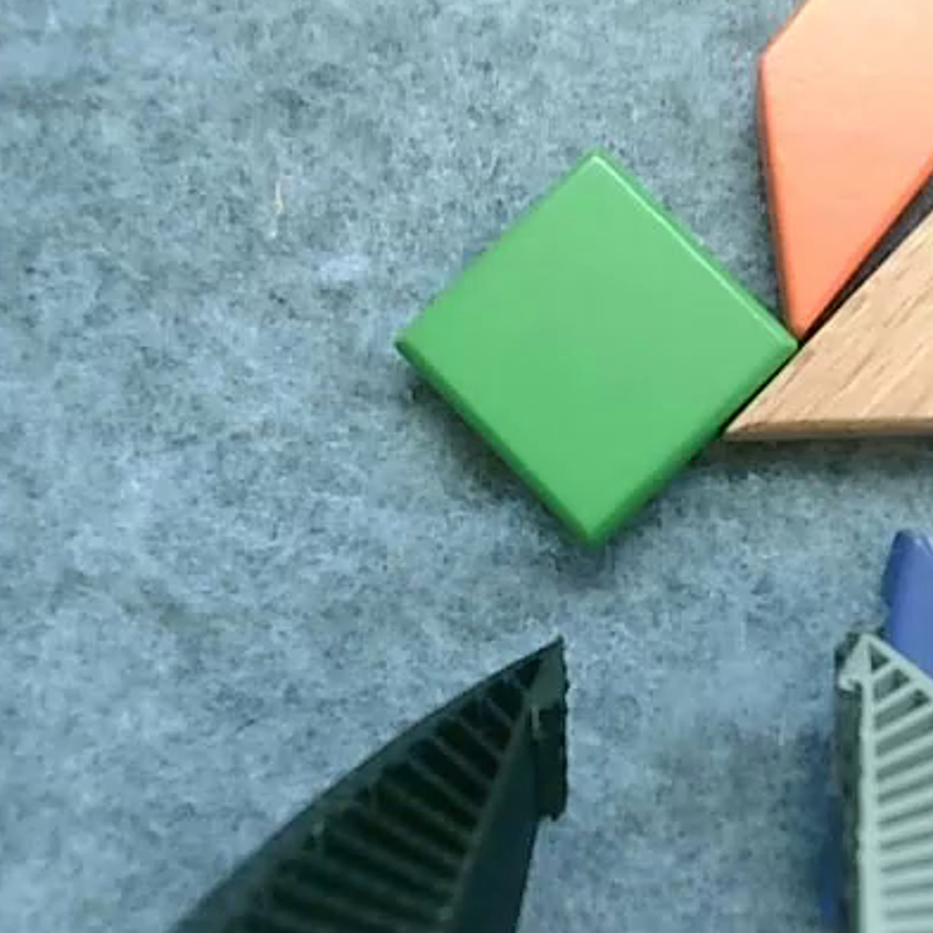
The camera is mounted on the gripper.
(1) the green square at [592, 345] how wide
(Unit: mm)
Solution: 34 mm
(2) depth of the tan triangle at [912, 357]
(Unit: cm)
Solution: 12.7 cm
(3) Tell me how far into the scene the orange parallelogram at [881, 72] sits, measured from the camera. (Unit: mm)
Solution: 130 mm
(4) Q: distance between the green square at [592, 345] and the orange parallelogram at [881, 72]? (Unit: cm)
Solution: 4.8 cm
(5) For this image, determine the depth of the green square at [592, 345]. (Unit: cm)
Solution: 12.8 cm
